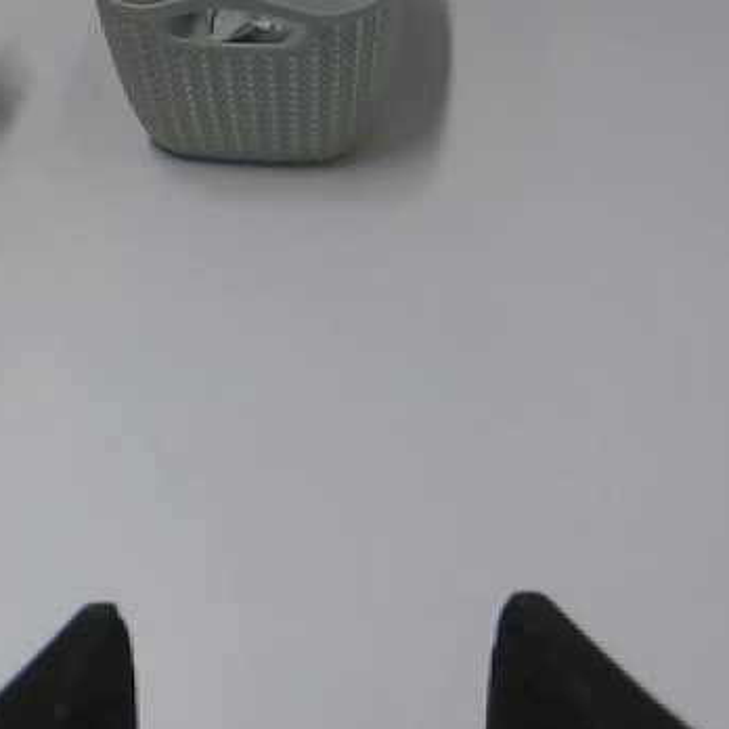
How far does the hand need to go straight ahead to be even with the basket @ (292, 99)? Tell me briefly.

Along the gripper's pointing direction, the basket @ (292, 99) lies ahead of the fingertips by 0.420 m.

